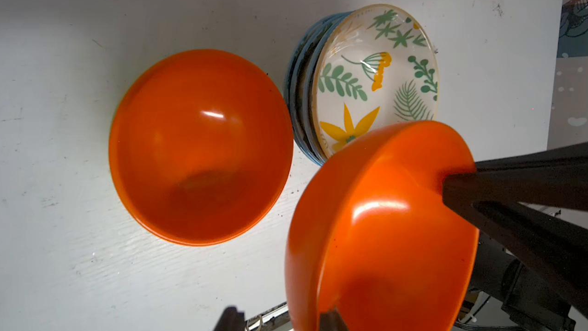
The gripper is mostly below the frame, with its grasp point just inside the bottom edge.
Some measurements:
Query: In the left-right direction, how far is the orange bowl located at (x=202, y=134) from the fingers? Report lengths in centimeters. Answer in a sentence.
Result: Measured sideways from the fingers, the position of the orange bowl located at (x=202, y=134) is 6.2 cm to the left.
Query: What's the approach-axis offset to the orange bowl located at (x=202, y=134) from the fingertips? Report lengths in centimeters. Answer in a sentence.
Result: Looking down the gripper's axis, the fingertips are behind the orange bowl located at (x=202, y=134) by 14.8 cm.
